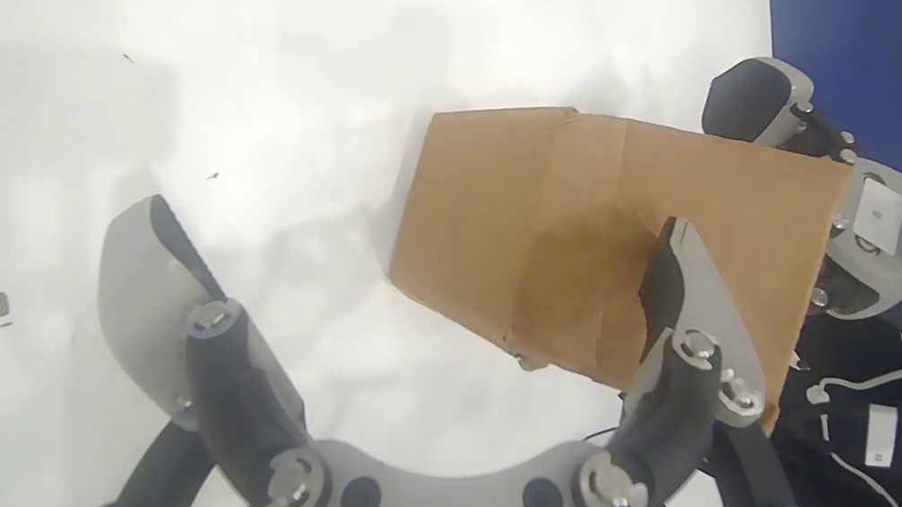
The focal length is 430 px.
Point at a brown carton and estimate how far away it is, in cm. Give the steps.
Position in the image: (527, 196)
Opposite edges: (409, 194), (807, 298)
Apparent size = √((807 − 409)² + (298 − 194)²) = 411 px
Physical size ≈ 14.4 cm
Depth = focal length × physical size / apparent size = 430 × 14.4 / 411 = 15.1 cm
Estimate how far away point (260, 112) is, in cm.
16.4
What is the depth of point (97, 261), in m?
0.142
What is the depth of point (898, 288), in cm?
16.8
